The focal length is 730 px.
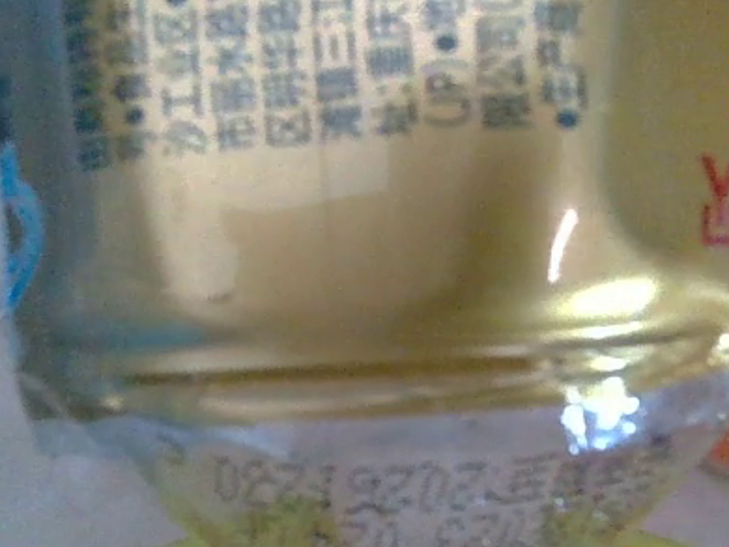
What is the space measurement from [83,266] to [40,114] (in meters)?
0.01

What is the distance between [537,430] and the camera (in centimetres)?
5.9

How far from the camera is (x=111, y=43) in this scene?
6.1 cm

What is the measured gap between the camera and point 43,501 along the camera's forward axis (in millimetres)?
179

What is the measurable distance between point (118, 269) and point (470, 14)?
1.44 inches

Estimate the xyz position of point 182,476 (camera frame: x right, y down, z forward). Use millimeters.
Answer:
(-16, 18, 65)

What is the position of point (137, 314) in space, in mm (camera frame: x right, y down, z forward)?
(-20, 4, 65)

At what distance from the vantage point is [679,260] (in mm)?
62

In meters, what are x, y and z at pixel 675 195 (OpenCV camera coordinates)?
(0.027, -0.007, 0.062)

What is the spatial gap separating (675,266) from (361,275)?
0.092ft

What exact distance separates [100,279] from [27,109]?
0.02m

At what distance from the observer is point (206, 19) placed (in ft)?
0.19

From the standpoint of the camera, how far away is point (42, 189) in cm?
6.9

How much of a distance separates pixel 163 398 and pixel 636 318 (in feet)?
0.14

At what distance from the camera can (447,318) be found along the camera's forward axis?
58 millimetres

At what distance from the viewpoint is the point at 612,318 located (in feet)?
0.20

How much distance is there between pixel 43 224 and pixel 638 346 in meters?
0.06

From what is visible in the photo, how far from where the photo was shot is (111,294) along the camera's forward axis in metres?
0.07
